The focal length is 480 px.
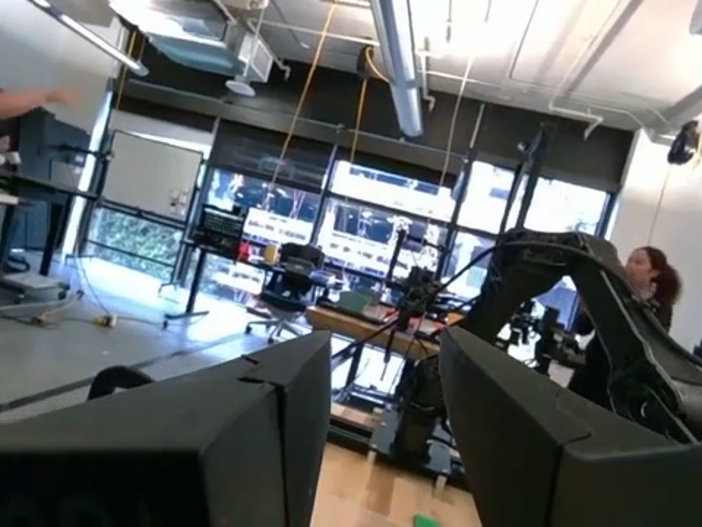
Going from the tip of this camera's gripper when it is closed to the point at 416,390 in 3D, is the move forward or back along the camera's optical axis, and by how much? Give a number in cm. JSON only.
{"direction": "forward", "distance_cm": 60.6}

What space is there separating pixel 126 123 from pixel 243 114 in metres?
1.28

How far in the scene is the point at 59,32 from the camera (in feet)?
14.11

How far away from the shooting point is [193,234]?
425.7 cm

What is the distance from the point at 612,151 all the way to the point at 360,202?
2.43 m

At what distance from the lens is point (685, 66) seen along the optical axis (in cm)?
356.6

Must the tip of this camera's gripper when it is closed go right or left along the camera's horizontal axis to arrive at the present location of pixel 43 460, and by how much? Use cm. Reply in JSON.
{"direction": "left", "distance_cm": 3.1}

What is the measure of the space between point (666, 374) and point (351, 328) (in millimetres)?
1724

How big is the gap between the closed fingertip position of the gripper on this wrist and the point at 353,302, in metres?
2.22

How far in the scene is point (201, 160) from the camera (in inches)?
183.85

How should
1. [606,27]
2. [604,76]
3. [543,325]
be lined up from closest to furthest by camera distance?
1. [543,325]
2. [606,27]
3. [604,76]

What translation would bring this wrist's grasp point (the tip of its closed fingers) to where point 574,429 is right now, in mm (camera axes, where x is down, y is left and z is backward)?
(1, -21, 48)

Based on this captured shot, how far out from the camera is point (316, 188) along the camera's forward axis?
186.66 inches

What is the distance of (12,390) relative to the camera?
7.377 ft

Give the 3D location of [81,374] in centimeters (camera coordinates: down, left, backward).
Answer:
(63.0, 154.1, -265.0)

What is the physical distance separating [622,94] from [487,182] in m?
1.31

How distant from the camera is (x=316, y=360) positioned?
0.09 m

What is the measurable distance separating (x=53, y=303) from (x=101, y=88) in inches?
95.24

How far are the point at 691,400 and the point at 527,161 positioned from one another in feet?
14.94

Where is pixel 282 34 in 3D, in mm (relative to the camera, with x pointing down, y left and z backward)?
(-2222, 663, -4587)

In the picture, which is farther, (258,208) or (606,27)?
(258,208)

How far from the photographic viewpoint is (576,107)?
443.6 centimetres

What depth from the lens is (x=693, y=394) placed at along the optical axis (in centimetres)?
36.3

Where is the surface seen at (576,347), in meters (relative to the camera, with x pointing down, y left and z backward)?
(0.335, -0.899, -1.890)

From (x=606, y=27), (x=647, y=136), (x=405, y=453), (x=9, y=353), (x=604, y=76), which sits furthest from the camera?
(x=647, y=136)

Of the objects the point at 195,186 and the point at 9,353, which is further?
the point at 195,186

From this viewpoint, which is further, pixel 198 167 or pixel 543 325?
pixel 198 167
